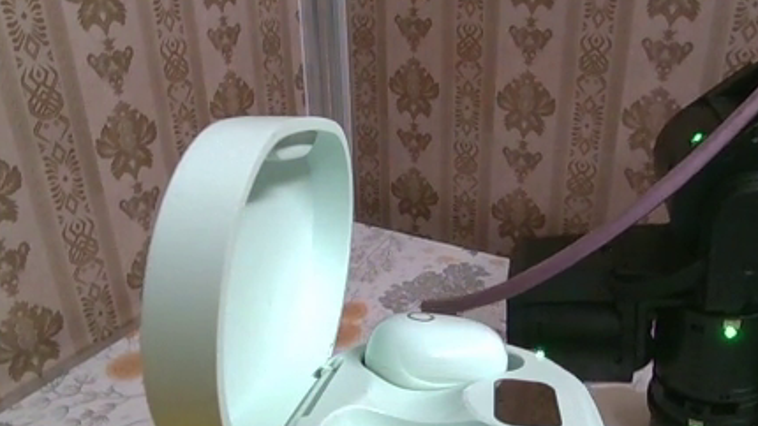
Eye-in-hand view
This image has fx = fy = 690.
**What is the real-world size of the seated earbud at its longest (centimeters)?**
2.0

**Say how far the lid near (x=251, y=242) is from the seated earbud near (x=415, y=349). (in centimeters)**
2.8

